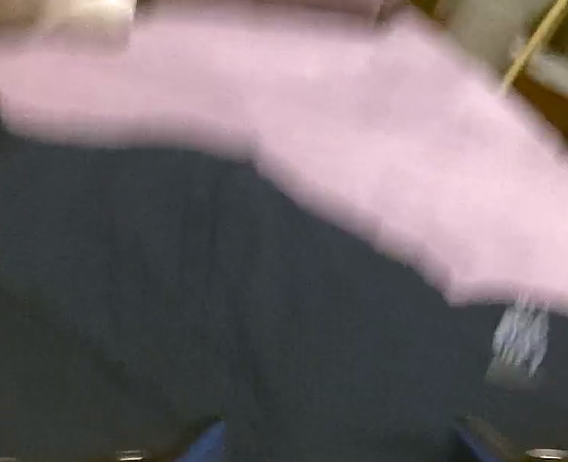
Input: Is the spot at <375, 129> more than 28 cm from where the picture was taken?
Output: yep
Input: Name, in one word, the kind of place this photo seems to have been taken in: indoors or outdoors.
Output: Indoors
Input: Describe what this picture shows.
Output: A blurry close-up shows a dark piece of cloth with a small pale grey mark near its right side, lying against a pale pink surface, with parts of the gripper at the bottom edge.
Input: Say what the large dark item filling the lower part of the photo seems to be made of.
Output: Soft woven fabric
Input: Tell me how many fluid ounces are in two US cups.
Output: 16 fluid ounces
